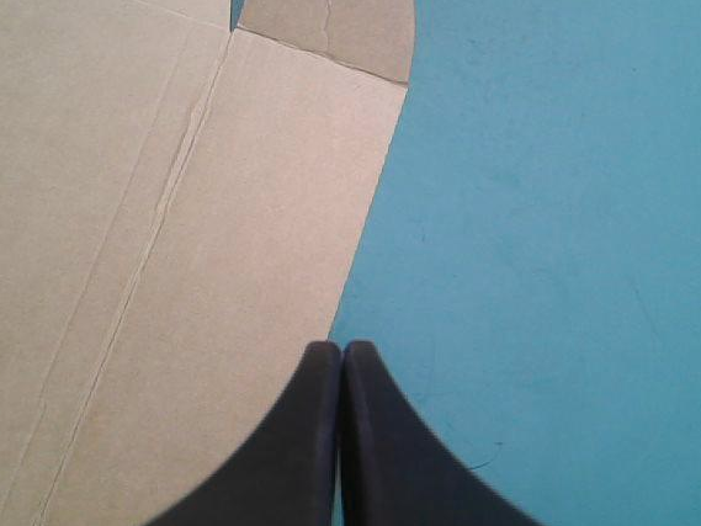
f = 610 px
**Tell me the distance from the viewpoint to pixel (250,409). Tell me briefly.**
Around 29.6 centimetres.

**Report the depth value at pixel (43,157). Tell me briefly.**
About 30.1 centimetres from the camera.

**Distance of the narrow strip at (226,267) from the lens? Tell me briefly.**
Maybe 30.3 centimetres.

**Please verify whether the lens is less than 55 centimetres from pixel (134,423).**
yes

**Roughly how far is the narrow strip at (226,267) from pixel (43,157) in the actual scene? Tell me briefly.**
It comes to 10.7 centimetres.

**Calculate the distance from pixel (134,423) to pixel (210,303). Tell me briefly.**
6.4 centimetres or so.

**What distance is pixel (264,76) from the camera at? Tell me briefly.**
Looks like 31.9 centimetres.

